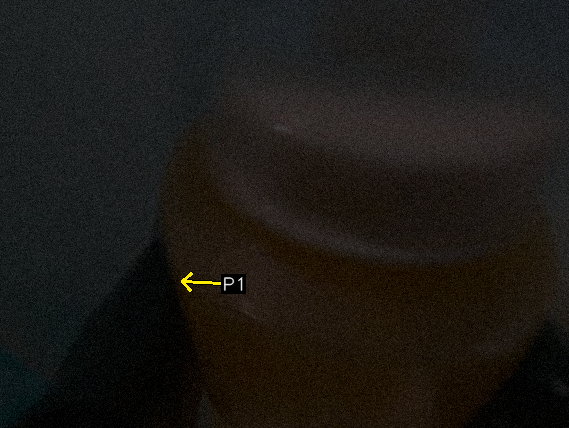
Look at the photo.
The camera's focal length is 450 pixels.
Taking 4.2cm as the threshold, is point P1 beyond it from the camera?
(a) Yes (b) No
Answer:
a
